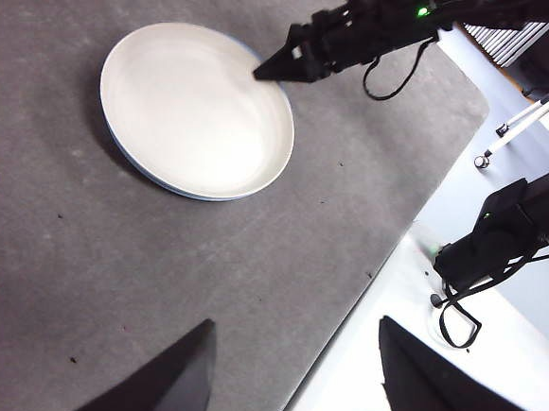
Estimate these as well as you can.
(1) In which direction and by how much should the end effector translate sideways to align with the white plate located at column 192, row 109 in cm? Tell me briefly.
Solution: About 12.3 cm to the left, I think.
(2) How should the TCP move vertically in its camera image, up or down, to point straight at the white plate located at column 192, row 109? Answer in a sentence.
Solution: Move up in the image.
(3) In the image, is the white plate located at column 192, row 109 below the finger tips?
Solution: No.
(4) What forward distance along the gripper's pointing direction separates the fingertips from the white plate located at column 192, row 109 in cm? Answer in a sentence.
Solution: I'd say 40.6 cm.
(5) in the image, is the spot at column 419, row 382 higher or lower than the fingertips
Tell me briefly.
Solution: The spot at column 419, row 382 is lower in the image.
